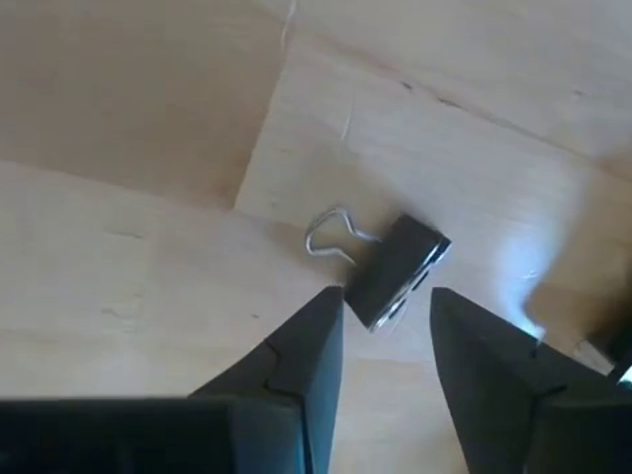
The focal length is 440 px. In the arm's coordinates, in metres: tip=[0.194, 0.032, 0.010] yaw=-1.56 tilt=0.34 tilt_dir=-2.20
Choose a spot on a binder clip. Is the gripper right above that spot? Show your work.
Binder clip: at (408, 251)
Where the gripper would land: (361, 240)
Offset right in the picture ≈ 0.012 m
Offset up in the picture ≈ 0.001 m
Picture right, in the arm's axes = (cos(yaw), sin(yaw)) = (cos(-1.56), sin(-1.56)) = (0.011, -1.000)
Picture up, in the arm's axes = (-sin(yaw), cos(yaw)) = (1.000, 0.011)
Move = offset right * picture right + offset up * picture up = 0.012 * (0.011, -1.000) + 0.001 * (1.000, 0.011) = (0.001, -0.012) m
Goal = tip + move = (0.194, 0.032) + (0.001, -0.012) = (0.195, 0.020) m
Distance to move = sqrt(0.001^2 + (-0.012)^2) = 0.012 m
Lined up (within 0.02 m)? 0.012 < 0.02, so yes
